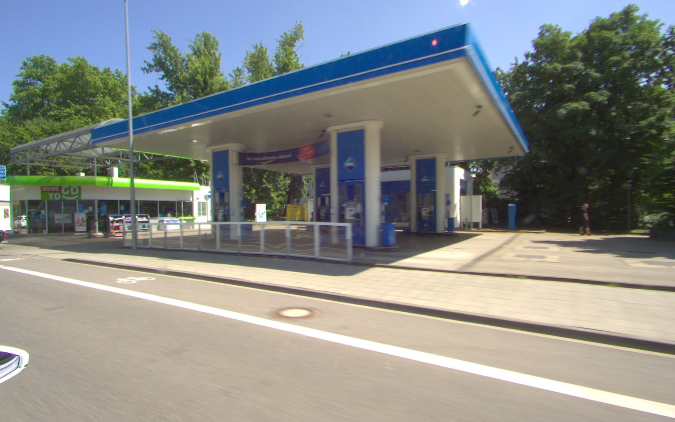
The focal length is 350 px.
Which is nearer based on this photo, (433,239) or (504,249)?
(504,249)

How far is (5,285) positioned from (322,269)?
24.2 feet

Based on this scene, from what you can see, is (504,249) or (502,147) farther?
(502,147)

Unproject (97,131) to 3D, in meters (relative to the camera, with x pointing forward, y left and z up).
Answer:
(17.10, 11.63, 3.72)

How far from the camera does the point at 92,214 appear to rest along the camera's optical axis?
995 inches

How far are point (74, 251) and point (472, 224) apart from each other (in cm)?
2325

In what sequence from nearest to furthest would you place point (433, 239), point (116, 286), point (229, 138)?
point (116, 286), point (229, 138), point (433, 239)

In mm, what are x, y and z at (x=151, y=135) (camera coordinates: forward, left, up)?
(15269, 8093, 3139)

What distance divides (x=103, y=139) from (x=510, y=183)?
86.8 ft

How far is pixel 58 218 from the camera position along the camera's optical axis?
24.8 metres

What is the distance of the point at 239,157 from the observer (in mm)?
17295

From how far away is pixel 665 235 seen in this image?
17257mm

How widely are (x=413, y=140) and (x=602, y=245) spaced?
948cm

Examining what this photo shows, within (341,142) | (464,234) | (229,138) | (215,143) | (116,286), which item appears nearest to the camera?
(116,286)

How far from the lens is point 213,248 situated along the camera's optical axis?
14474mm

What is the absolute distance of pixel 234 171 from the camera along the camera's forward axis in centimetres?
1739

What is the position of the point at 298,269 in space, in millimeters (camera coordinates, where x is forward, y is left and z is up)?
(9052, 993, -1467)

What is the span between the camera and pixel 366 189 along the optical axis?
13342 mm

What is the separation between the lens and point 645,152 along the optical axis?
2257 cm

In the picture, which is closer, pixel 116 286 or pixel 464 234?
pixel 116 286

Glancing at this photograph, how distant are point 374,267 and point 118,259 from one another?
29.0 feet

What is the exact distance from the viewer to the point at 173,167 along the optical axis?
3825 cm

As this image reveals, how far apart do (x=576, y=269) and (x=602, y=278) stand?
109 cm
